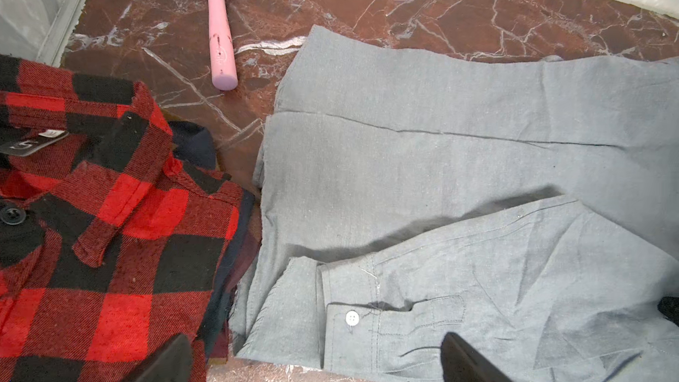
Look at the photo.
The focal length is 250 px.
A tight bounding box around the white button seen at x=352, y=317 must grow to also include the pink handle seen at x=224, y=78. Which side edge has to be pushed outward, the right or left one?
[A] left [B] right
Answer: A
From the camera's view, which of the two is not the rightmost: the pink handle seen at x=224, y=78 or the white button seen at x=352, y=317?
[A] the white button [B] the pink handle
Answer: B
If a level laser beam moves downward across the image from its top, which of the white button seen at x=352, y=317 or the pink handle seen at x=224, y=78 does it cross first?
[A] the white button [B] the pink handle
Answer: B
